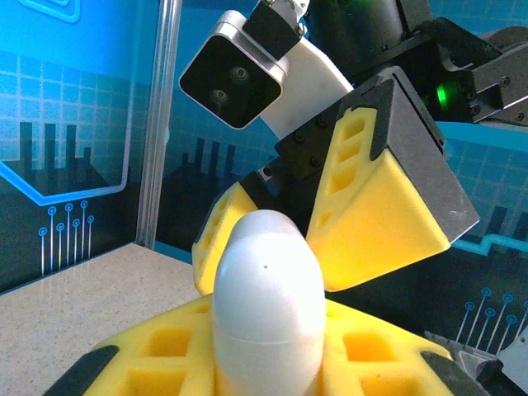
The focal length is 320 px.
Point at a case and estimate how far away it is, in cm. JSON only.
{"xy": [268, 301], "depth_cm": 5.2}
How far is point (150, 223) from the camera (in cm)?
87.4
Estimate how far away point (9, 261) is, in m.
0.58
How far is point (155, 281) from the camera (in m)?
0.68
